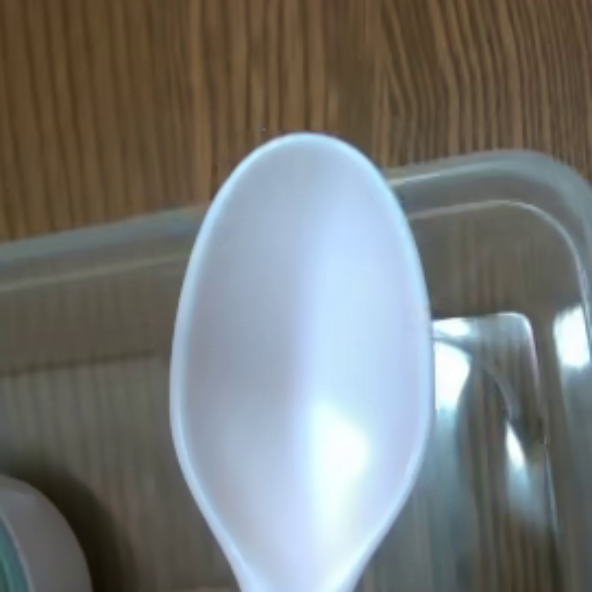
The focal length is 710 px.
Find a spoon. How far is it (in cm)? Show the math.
Pixel: (303, 325)
Edges: (177, 452), (421, 452)
Size in the image = 421 − 177 = 244 px
Physical size ≈ 2.9 cm
Distance from the camera = focal length × physical size / size in the image = 710 × 2.9 / 244 = 8.4 cm
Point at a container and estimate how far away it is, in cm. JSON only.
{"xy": [3, 340], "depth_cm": 22.5}
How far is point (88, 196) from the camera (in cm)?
27.3
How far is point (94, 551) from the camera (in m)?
0.26
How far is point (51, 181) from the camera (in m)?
0.28
